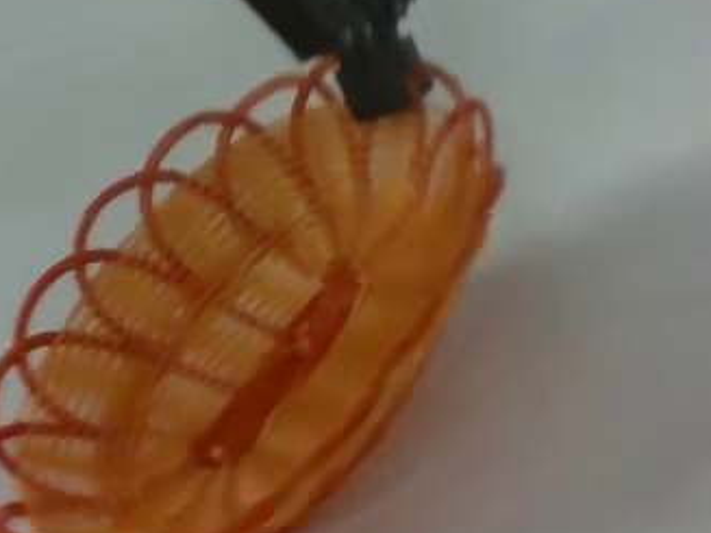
Seen from the camera, the spot at pixel 57,199 lies at a depth of 19.5 inches.
The spot at pixel 640,492 is at a depth of 12.8 inches.
The scene depth at the spot at pixel 666,146 is 16.9 inches.
The spot at pixel 57,199 and the spot at pixel 520,273 sit about 7.6 inches from each other.
The z-distance from the camera to the spot at pixel 520,273 is 15.7 inches.
From the look of it, the spot at pixel 46,14 is 24.9 inches from the camera.
